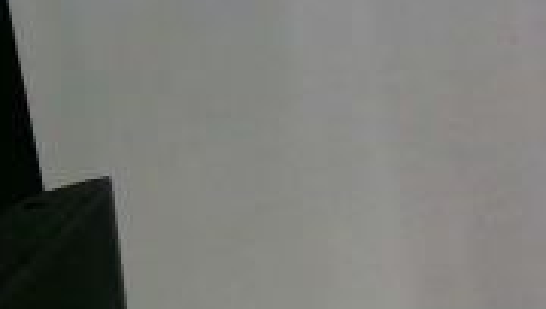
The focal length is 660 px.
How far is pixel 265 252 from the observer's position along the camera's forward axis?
0.254 meters

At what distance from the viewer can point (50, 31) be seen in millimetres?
271

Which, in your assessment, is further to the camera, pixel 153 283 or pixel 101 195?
pixel 153 283

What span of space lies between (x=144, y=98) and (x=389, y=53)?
0.096 meters

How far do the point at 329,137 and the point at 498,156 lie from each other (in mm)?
64

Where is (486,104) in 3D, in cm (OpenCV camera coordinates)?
(8.0, -1.9, 23.7)

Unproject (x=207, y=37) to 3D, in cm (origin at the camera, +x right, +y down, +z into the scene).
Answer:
(-2.4, -4.4, 25.8)

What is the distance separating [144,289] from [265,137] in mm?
76

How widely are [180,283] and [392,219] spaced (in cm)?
8.6

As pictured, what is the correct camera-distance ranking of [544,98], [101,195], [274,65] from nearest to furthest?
[101,195], [544,98], [274,65]

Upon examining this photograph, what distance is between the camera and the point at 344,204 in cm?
24.8

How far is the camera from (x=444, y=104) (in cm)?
24.0

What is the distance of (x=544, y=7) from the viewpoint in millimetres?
233

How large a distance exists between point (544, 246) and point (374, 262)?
64 millimetres

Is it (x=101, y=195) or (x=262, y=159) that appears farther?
(x=262, y=159)

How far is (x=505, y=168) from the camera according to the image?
0.236 metres

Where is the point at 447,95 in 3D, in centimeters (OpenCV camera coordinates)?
(6.5, -2.2, 24.0)

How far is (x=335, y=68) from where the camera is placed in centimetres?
24.8

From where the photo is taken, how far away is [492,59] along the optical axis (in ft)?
0.776

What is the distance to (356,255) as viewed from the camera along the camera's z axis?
247 millimetres

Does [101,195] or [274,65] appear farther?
[274,65]

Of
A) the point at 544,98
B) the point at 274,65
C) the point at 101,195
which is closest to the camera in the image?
the point at 101,195

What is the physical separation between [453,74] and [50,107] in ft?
0.514
